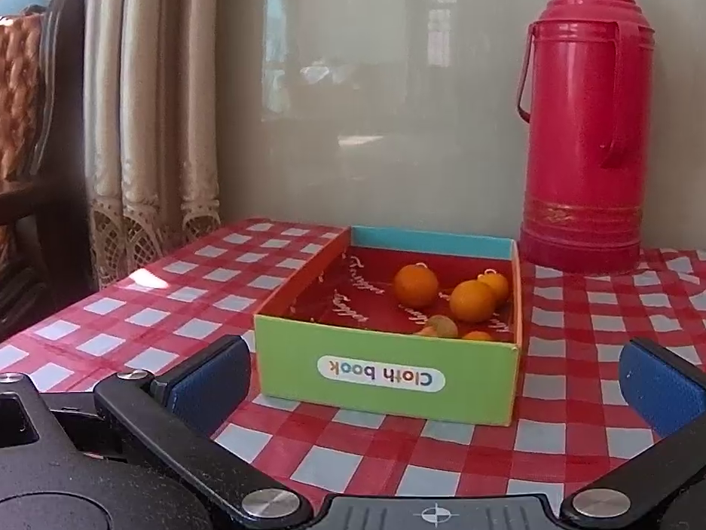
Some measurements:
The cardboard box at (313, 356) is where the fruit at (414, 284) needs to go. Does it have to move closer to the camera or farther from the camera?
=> closer
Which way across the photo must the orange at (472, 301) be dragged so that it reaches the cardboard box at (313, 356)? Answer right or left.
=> left
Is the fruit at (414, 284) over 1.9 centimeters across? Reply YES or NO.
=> YES
